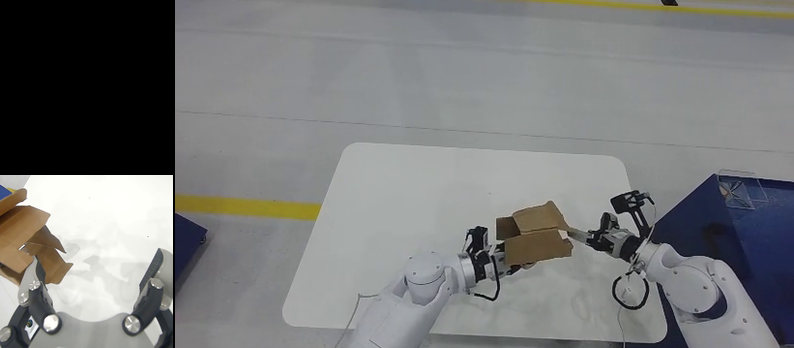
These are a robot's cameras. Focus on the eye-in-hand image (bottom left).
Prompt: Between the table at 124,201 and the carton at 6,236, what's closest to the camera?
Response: carton

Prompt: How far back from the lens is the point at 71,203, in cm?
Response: 42.3

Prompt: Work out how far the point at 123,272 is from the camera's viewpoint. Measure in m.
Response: 0.290

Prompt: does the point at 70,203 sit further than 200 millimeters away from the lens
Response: Yes.

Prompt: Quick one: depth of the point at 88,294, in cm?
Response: 32.3

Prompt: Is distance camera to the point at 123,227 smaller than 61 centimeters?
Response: Yes.

